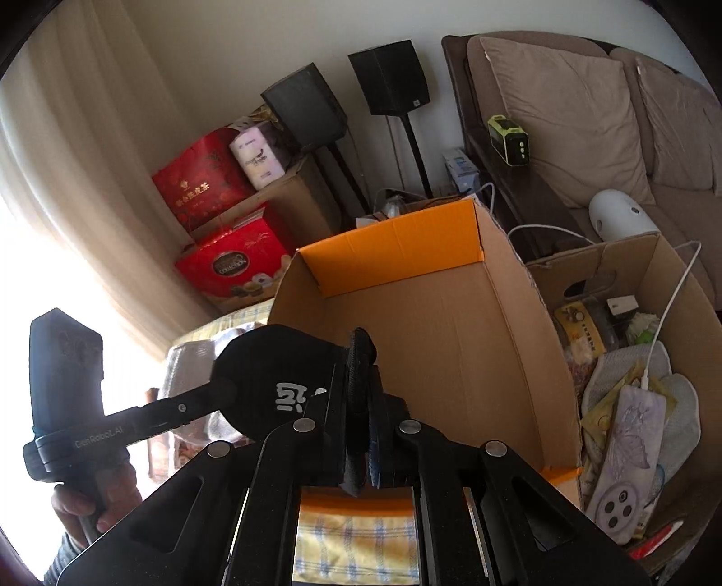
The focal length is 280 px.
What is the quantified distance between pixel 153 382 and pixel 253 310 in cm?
36.9

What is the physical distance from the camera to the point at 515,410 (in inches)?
8.48

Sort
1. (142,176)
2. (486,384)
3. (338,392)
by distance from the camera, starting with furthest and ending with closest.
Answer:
(142,176) > (486,384) > (338,392)

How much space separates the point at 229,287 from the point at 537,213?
2.522ft

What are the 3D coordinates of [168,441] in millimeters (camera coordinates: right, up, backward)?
(-252, -194, -280)

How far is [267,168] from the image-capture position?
25.42 inches

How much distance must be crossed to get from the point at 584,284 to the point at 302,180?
0.625m

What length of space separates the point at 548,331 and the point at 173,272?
0.791m

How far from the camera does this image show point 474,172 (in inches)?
27.79

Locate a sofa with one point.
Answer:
(586,126)

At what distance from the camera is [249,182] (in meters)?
0.664

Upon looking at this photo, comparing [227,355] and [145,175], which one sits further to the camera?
[145,175]

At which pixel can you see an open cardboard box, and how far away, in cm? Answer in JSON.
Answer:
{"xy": [433, 316], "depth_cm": 32.3}

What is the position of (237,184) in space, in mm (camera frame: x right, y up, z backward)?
(-299, 296, -625)

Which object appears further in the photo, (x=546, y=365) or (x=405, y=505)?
(x=546, y=365)

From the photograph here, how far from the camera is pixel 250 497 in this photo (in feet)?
0.161

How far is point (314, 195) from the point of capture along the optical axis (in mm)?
702

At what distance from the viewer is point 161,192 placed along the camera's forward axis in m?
0.583

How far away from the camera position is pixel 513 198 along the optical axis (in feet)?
1.453
